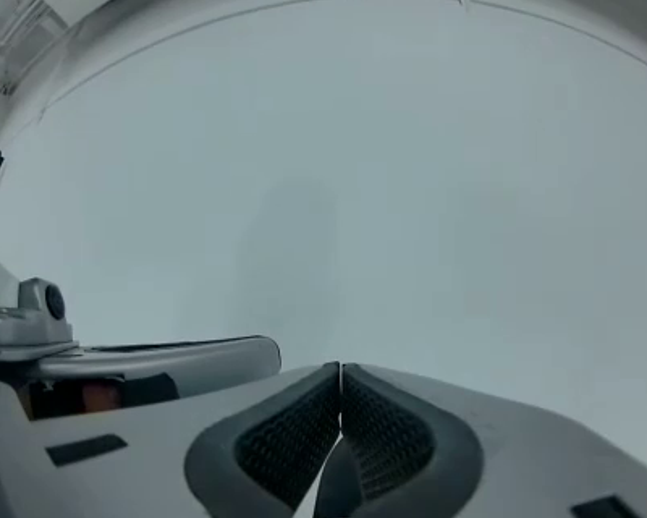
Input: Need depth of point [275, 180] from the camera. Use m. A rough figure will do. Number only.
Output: 0.56
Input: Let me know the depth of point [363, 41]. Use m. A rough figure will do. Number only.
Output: 0.59
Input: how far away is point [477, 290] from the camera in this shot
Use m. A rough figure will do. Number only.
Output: 0.47
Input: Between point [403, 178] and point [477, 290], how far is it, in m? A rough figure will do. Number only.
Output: 0.30
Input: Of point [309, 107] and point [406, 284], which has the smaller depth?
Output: point [406, 284]
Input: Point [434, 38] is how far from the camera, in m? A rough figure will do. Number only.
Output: 0.56
